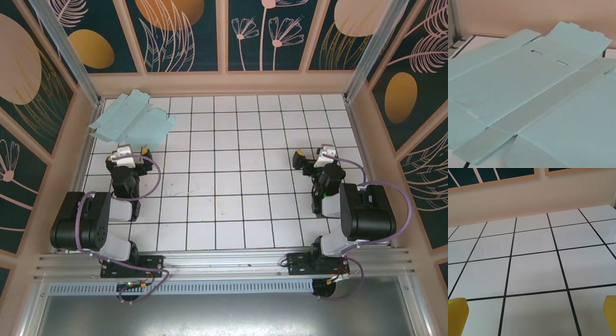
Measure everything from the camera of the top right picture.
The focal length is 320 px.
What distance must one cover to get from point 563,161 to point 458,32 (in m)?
0.346

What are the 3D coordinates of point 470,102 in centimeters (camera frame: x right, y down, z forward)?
(-6.7, 2.1, 35.7)

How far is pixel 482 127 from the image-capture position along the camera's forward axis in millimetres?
321

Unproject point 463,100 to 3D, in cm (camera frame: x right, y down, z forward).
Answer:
(-7.5, 1.8, 36.0)

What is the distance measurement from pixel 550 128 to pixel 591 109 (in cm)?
5.3

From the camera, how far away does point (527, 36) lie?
0.493m

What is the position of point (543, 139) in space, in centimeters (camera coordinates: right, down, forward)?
(1.1, 5.2, 30.2)

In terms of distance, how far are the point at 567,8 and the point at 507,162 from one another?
0.285 meters

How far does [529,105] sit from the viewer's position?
349 millimetres

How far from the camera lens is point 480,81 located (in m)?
0.393

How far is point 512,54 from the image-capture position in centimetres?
44.9

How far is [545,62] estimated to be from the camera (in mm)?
430

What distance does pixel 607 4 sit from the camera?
0.465 m

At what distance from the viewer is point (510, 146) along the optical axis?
11.63 inches

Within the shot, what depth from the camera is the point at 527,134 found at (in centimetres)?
30.9

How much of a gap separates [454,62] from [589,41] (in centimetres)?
19.1
